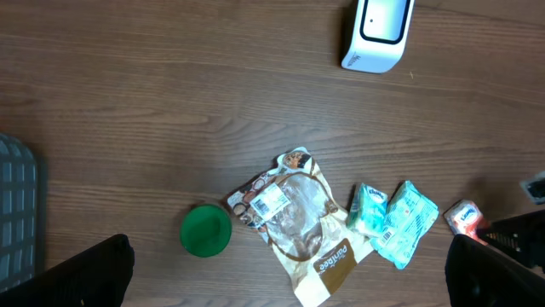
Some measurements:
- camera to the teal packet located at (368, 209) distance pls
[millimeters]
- 430 mm
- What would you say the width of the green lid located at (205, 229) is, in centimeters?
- 6.5 cm
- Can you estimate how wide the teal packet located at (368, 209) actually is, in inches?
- 2.0 in
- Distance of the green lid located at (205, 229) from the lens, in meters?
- 0.356 m
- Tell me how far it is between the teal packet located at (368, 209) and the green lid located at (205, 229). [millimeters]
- 247 mm
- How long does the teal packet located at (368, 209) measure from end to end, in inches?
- 2.9 in
